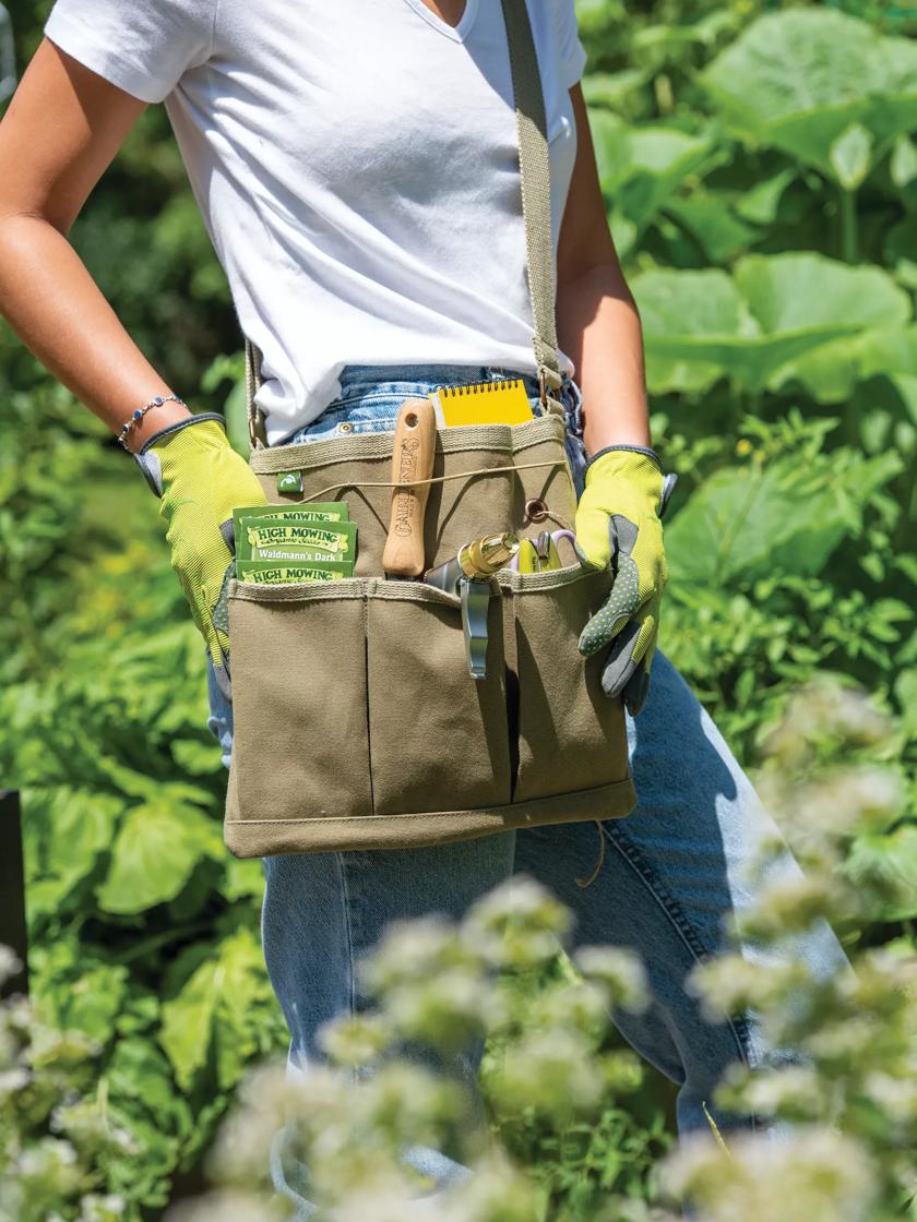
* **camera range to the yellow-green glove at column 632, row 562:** 1.66 m
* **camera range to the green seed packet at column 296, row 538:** 1.60 m
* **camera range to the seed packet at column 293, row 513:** 1.60 m
